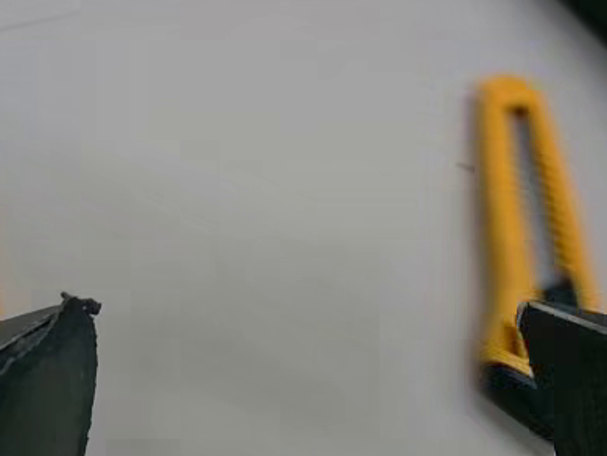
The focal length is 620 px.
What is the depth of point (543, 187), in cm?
20.4
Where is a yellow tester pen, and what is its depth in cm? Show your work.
Location: (534, 235)
Opposite edges: (491, 256), (585, 256)
Apparent size = 585 − 491 = 94 px
Real size ≈ 2.8 cm
Depth = focal length × real size / apparent size = 620 × 2.8 / 94 = 18.5 cm
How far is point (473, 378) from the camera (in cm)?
16.5
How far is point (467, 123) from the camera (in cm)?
22.2
